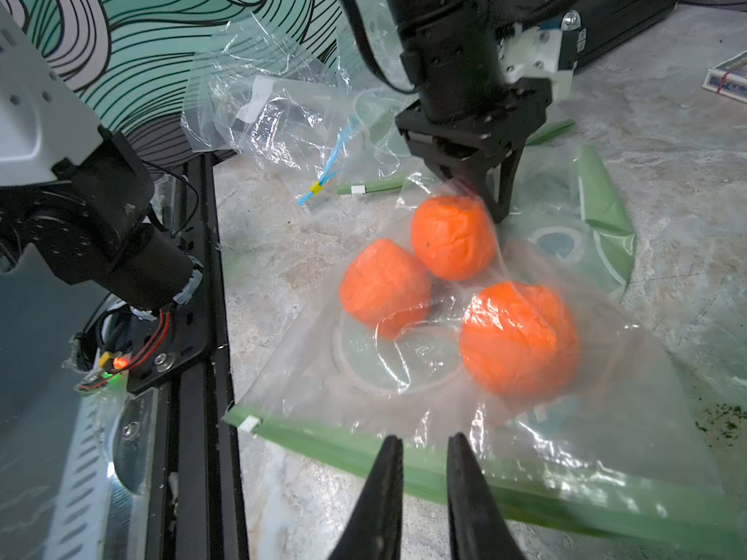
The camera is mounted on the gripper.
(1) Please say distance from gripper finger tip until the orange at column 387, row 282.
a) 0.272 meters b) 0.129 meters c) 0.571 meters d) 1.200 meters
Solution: b
